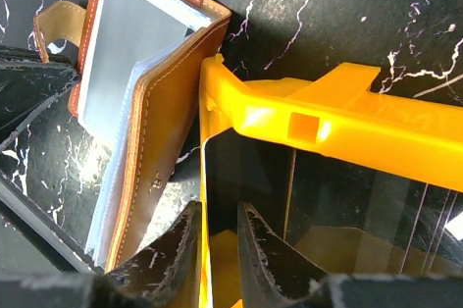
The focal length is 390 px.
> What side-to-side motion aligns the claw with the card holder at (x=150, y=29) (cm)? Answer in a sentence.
The arm's lateral step to align the jaws with the card holder at (x=150, y=29) is 3.2 cm left.
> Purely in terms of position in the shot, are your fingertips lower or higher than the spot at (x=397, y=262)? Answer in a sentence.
The fingertips are higher in the shot.
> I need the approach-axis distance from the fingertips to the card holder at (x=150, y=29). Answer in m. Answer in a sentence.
In the pointing direction, the distance still to close between the jaws and the card holder at (x=150, y=29) is 0.076 m.
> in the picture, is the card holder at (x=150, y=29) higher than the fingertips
Yes.
